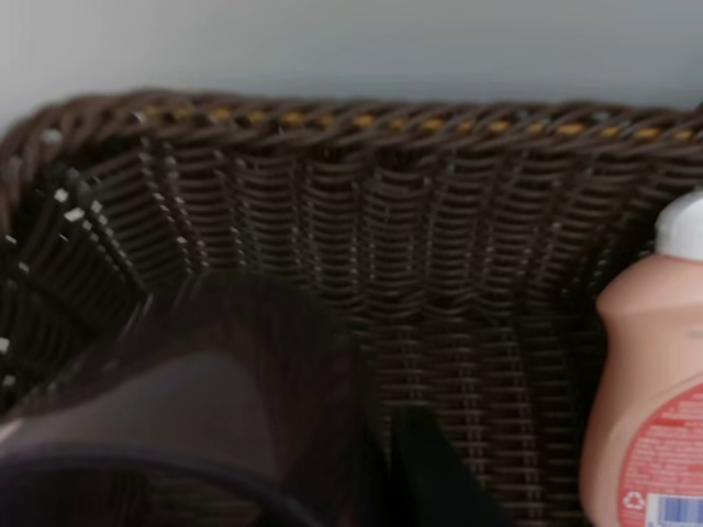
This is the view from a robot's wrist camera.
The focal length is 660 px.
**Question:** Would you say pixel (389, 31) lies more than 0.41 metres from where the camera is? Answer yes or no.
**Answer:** no

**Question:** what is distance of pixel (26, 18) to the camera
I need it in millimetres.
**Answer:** Around 281 millimetres.

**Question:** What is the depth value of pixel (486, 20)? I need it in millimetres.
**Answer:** Roughly 311 millimetres from the viewpoint.

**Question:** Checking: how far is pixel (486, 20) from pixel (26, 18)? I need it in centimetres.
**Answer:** Around 20.0 centimetres.

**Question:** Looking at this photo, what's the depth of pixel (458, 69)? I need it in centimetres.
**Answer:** I'd say 30.1 centimetres.

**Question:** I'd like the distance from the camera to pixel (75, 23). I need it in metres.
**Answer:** Pixel (75, 23) sits about 0.283 metres away.

